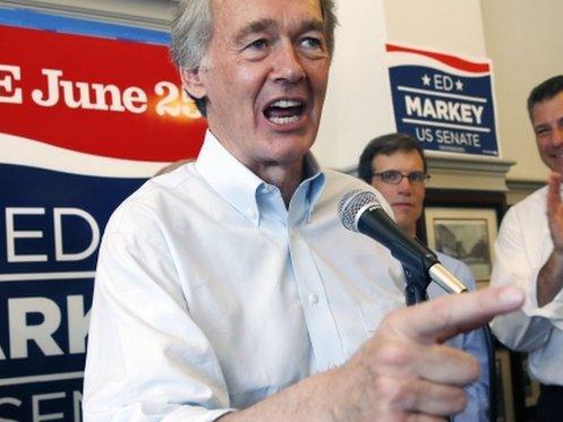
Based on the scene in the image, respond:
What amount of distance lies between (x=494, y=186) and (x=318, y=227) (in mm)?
2292

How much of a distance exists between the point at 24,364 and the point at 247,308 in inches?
53.3

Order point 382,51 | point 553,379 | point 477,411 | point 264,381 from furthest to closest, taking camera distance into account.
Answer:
point 382,51 > point 553,379 > point 477,411 > point 264,381

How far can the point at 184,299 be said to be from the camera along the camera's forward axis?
1175 mm

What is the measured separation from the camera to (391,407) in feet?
2.33

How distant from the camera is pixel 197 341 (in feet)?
3.55

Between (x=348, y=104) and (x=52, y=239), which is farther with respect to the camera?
(x=348, y=104)

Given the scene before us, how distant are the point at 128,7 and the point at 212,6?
1.42 meters

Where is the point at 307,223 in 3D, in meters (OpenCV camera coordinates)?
(0.05, 0.02, 1.43)

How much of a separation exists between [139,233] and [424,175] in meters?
1.75

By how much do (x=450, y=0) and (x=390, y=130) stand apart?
78 cm

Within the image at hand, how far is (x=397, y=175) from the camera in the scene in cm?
274

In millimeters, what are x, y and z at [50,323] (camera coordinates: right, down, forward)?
(-684, 332, 2417)

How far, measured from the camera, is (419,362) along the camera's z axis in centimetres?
71

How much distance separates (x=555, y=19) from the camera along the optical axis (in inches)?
170

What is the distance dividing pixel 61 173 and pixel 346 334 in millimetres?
1492

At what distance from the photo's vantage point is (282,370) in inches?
47.2

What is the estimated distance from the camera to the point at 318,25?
4.63 feet

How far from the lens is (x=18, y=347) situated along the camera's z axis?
235 cm

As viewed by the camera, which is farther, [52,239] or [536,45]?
[536,45]

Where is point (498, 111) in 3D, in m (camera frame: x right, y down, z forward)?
(1.09, -0.50, 3.99)

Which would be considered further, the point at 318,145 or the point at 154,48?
the point at 318,145

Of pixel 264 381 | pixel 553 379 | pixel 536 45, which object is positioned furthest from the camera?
pixel 536 45
